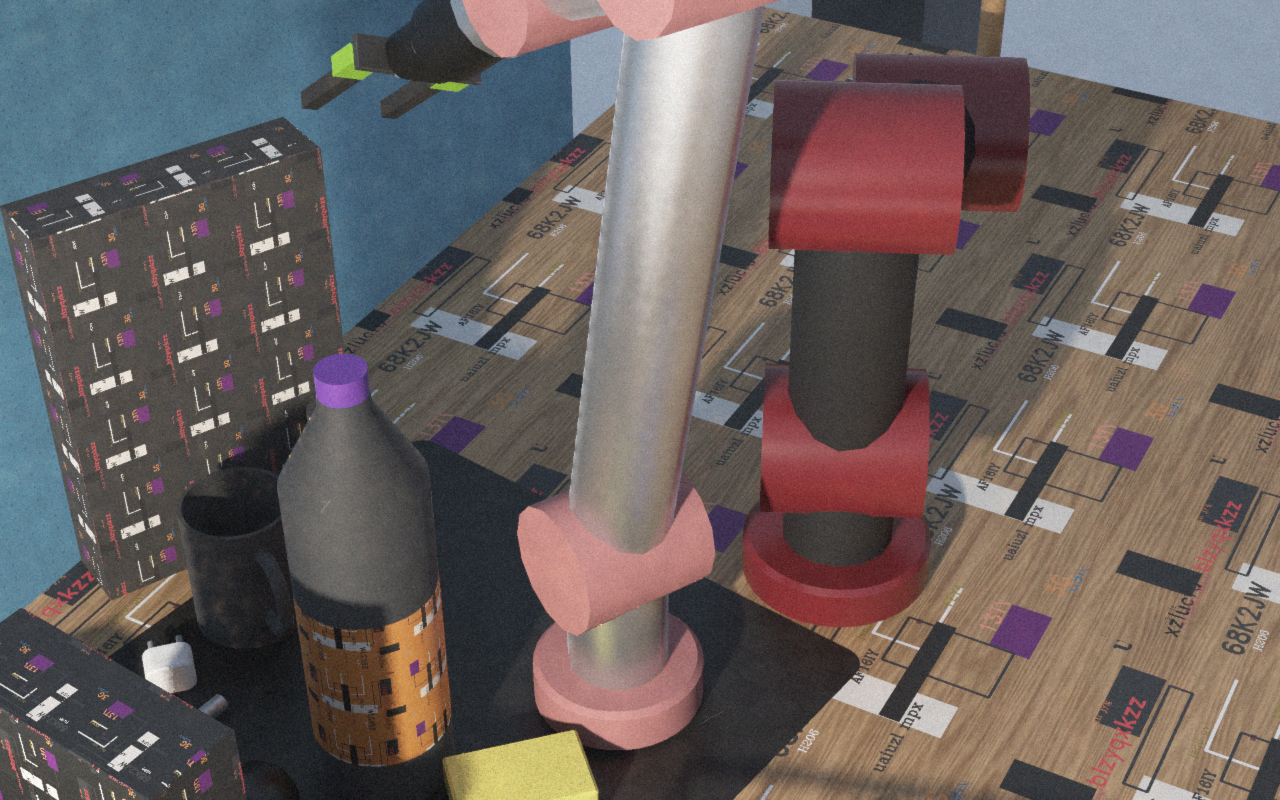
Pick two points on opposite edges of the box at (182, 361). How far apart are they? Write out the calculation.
Real size ≈ 20.9 cm
Edge pixels: (43, 394), (341, 325)
Size in the image = sqrt((341 - 43)^2 + (394 - 325)^2) = 306 px
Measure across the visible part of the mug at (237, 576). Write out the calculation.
Real size ≈ 12.4 cm
Edge pixels: (224, 469), (247, 648)
Size in the image = sqrt((247 - 224)^2 + (648 - 469)^2) = 180 px
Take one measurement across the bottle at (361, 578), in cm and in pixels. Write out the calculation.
Real size ≈ 8.6 cm
Edge pixels: (292, 585), (438, 571)
Size in the image = sqrt((438 - 292)^2 + (585 - 571)^2) = 147 px
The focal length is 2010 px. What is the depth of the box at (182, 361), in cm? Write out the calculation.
Distance = focal length * real size / size in the image = 2010 * 20.9 / 306 = 137.3 cm
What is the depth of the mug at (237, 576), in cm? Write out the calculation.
Distance = focal length * real size / size in the image = 2010 * 12.4 / 180 = 138.5 cm
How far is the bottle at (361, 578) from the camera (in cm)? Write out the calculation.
Distance = focal length * real size / size in the image = 2010 * 8.6 / 147 = 117.6 cm
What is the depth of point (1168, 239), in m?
1.80
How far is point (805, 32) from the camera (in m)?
2.14
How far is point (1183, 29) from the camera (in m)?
3.63
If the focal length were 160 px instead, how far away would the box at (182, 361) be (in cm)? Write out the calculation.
Distance = focal length * real size / size in the image = 160 * 20.9 / 306 = 10.9 cm
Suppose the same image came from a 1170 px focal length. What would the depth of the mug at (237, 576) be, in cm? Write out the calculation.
Distance = focal length * real size / size in the image = 1170 * 12.4 / 180 = 80.6 cm
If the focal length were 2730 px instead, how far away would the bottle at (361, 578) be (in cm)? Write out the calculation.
Distance = focal length * real size / size in the image = 2730 * 8.6 / 147 = 159.7 cm
